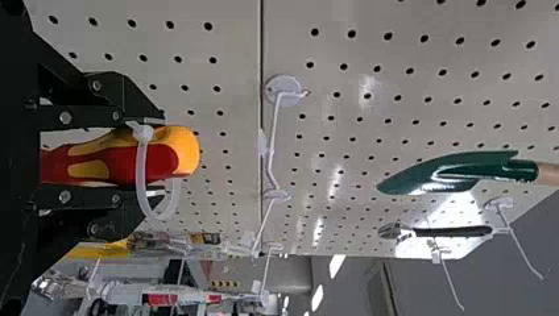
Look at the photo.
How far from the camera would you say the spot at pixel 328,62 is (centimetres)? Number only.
24.2
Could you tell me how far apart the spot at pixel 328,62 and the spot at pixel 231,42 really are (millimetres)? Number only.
82
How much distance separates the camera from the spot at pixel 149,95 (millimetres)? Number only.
269
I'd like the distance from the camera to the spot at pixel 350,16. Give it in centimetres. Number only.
21.3
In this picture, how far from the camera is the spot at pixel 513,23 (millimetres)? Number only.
217
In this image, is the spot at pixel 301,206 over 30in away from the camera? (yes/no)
no
